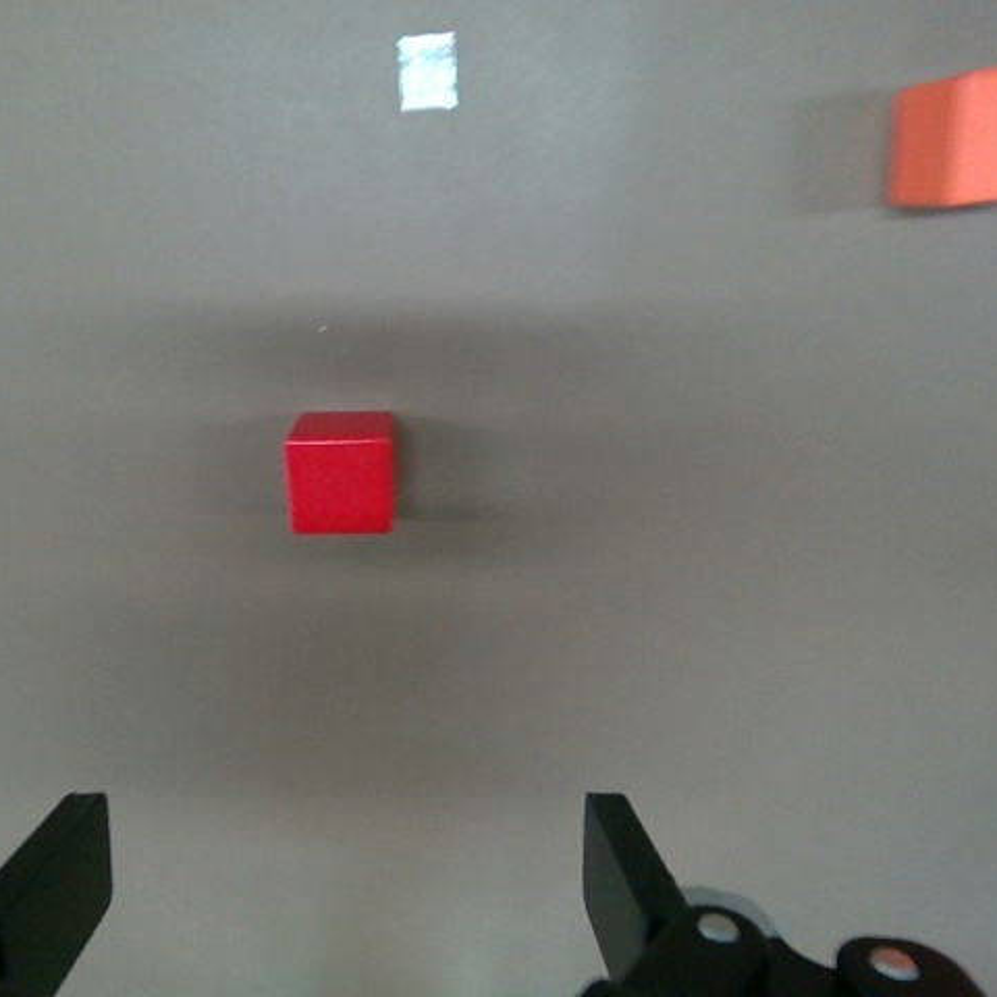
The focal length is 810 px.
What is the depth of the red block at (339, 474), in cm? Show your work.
Real span ≈ 6.1 cm
Edges: (339, 412), (339, 532)
Apparent span = 532 - 412 = 120 px
Depth = focal length · real span / apparent span = 810 · 6.1 / 120 = 41.2 cm
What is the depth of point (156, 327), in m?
0.404
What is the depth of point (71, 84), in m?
0.365
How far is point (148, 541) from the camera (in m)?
0.447
